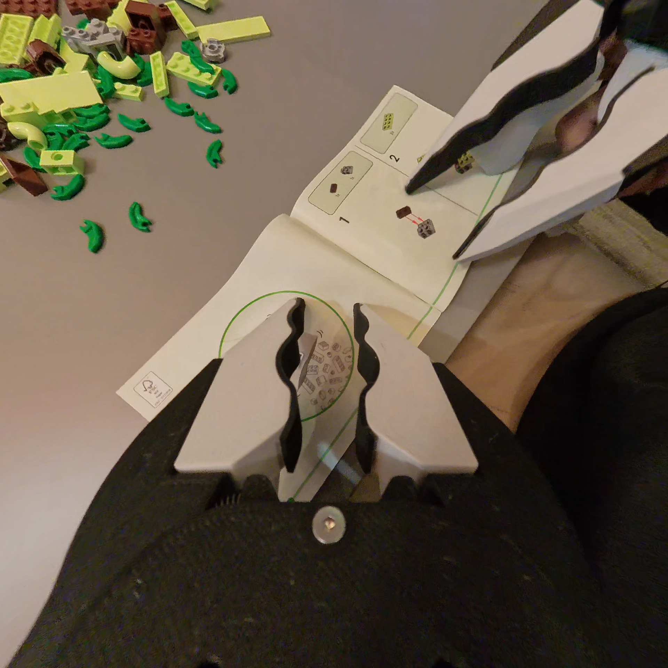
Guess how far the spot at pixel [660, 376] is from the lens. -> About 13.0 centimetres.
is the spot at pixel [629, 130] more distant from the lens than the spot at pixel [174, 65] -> No.
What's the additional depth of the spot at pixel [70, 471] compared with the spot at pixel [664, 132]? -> That's about 2.1 centimetres.
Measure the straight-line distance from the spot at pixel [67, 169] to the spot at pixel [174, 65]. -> Around 9.7 centimetres, point to point.
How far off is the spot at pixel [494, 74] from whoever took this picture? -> The depth is 14.1 centimetres.
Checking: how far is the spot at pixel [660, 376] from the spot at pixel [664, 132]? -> Best guess: 10.2 centimetres.
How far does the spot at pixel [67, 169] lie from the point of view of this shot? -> 15.6 centimetres from the camera.
